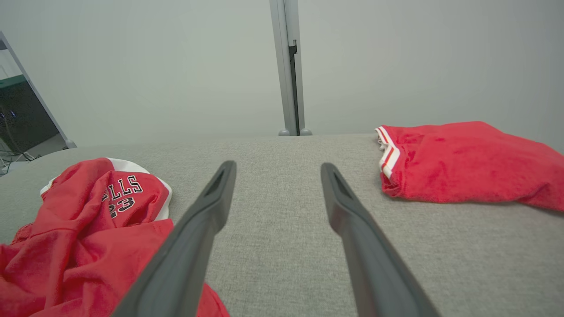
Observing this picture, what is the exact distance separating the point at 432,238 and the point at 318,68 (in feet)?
1.698

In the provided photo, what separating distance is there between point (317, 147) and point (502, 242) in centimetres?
24.0

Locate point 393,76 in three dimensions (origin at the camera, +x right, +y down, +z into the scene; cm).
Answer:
(29.8, -21.2, 57.2)

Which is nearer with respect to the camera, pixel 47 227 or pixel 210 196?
pixel 210 196

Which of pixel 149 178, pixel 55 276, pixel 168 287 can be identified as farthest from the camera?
pixel 149 178

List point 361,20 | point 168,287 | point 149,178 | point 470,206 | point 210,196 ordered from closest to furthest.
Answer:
point 168,287, point 210,196, point 470,206, point 149,178, point 361,20

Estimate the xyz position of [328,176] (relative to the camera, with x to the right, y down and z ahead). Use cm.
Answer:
(2.1, 0.9, 9.6)

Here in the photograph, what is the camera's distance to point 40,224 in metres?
0.167

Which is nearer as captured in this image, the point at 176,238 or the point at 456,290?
the point at 176,238

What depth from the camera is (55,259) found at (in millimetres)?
153

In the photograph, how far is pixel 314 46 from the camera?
0.569 m

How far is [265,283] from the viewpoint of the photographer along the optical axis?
0.551 ft

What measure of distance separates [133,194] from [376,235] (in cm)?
25.5

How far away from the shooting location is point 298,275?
0.170 meters

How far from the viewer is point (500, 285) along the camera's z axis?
14.7 cm

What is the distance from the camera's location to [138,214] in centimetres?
21.6

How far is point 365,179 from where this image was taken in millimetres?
263

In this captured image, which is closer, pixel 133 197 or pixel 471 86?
pixel 133 197

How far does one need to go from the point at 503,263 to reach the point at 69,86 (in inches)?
47.04

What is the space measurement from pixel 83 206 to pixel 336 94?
595 millimetres

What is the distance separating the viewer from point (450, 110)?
1.933 feet

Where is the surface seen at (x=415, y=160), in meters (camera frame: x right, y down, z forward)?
(0.155, 0.005, 0.248)

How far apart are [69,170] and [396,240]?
0.378m
